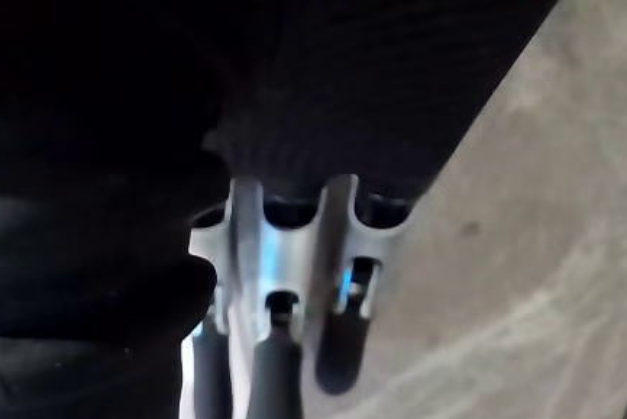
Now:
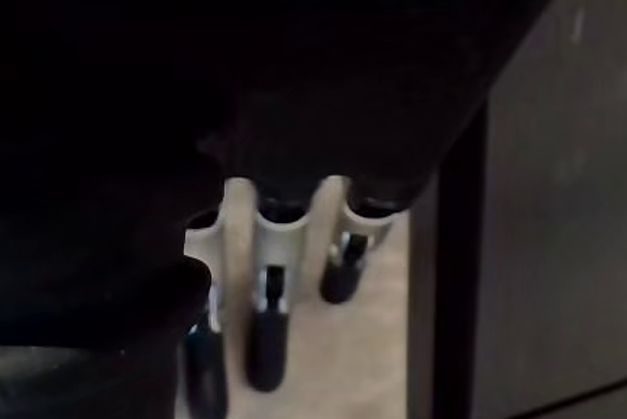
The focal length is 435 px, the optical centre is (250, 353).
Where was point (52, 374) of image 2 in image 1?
on the gripper
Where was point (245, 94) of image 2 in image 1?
on the gripper
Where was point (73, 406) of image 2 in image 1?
on the gripper
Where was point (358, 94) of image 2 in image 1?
on the gripper
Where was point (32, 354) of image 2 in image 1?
on the gripper
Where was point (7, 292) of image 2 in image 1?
on the gripper
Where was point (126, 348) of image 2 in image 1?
on the gripper
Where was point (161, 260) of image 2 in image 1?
on the gripper
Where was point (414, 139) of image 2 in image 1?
on the gripper
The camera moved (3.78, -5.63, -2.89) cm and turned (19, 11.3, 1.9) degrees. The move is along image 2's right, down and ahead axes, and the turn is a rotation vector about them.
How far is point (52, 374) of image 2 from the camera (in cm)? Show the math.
In image 1: it moves with the camera, so can't triangulate
Depth by eye ≈ 5.8 cm
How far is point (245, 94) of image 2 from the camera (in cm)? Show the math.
In image 1: it moves with the camera, so can't triangulate
Depth by eye ≈ 6.2 cm
